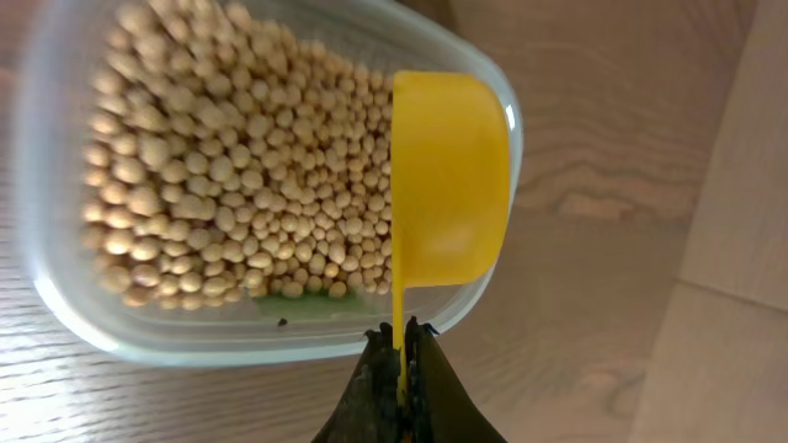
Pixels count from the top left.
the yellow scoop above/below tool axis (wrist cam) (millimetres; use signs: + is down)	-49
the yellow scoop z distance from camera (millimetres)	92
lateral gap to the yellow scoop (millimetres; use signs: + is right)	14
